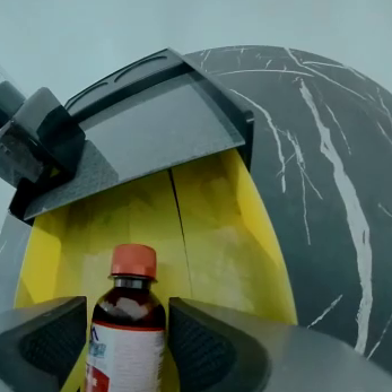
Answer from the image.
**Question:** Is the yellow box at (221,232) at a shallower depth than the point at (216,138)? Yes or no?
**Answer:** No

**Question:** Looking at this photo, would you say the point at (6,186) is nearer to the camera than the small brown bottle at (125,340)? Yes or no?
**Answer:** No

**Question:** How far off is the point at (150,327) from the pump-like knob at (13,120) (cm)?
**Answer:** About 15.6 cm

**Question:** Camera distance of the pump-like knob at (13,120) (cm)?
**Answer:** About 6.5 cm

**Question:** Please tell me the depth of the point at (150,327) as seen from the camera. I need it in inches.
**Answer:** About 2.9 in

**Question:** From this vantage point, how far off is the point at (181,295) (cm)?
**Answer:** About 11.1 cm

